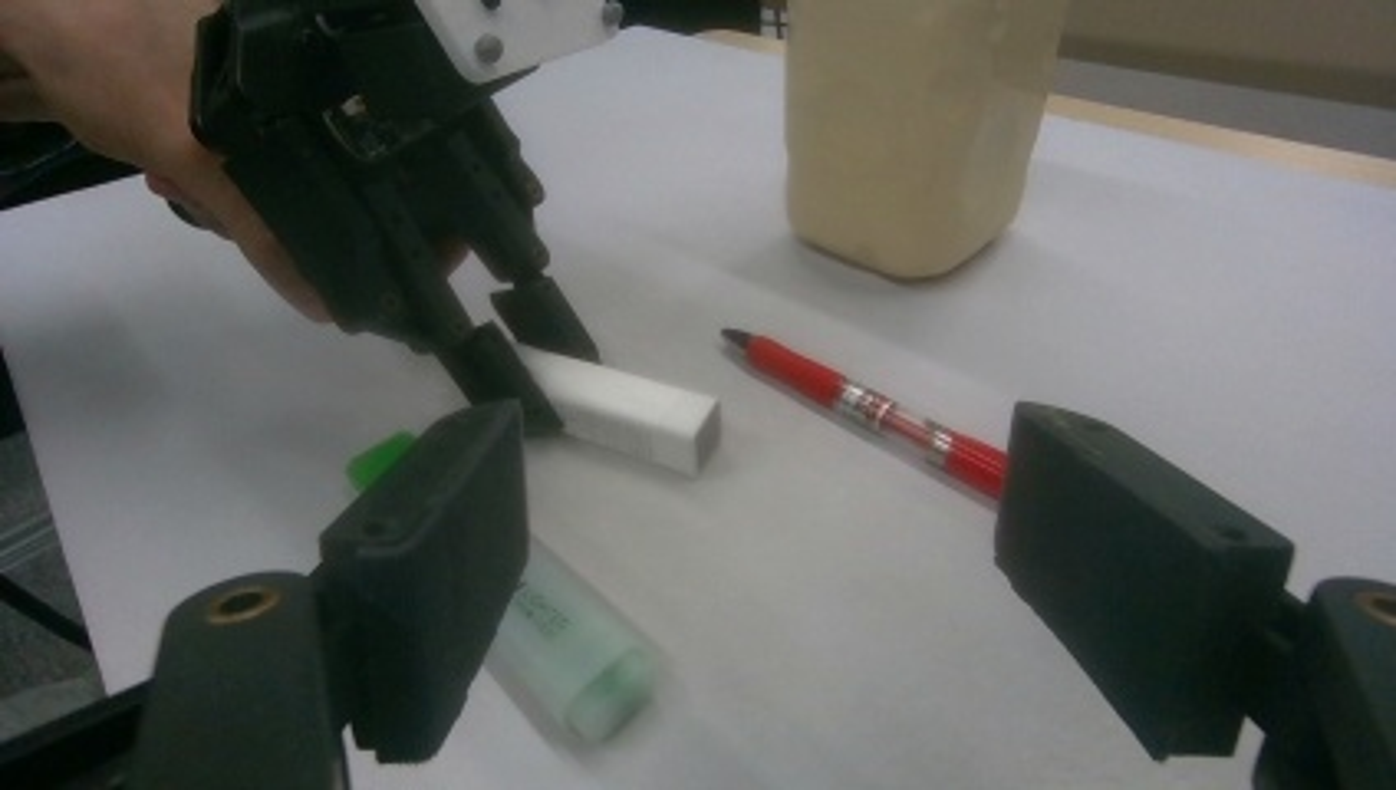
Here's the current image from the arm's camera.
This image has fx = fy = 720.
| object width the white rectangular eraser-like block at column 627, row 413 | 24 millimetres |
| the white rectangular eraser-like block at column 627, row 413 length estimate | 59 millimetres |
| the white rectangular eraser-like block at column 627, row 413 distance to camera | 221 millimetres |
